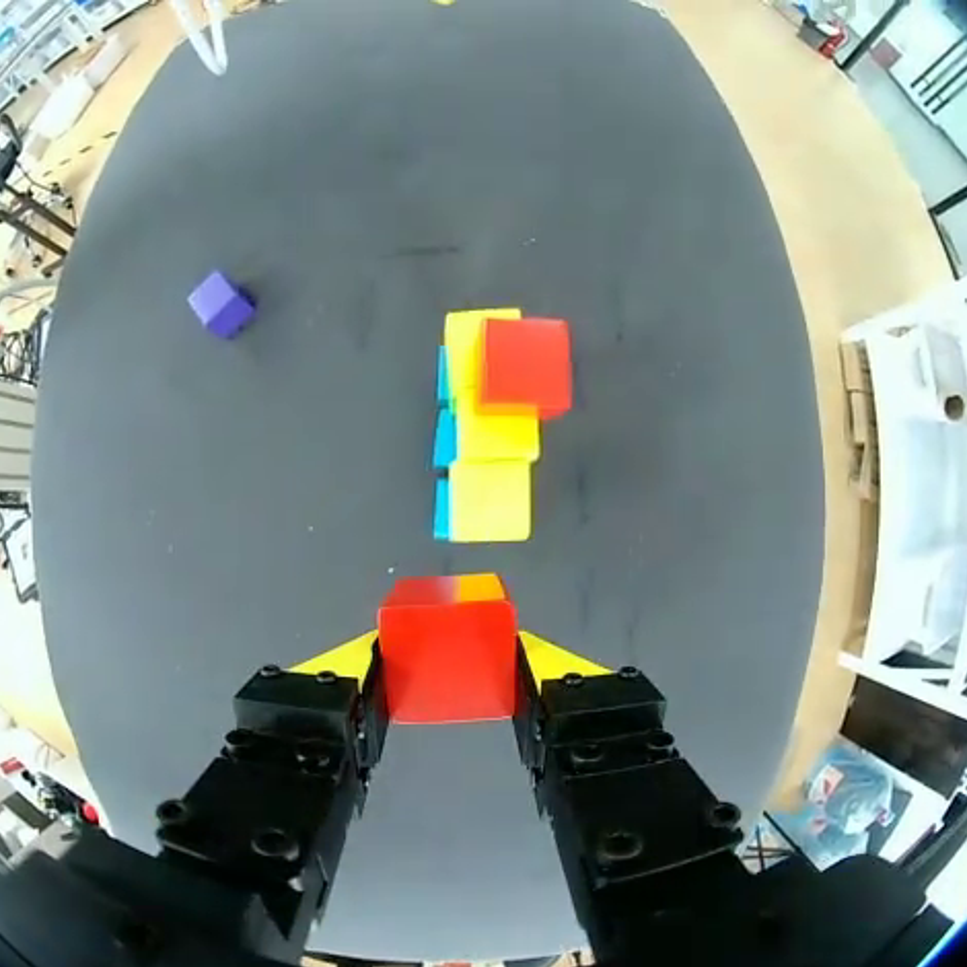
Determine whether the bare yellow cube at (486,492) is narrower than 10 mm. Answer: No.
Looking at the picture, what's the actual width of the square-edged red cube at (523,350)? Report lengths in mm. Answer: Something like 30 mm.
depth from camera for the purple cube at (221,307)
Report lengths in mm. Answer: Around 222 mm.
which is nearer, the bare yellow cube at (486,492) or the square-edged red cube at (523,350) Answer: The closer one is the square-edged red cube.
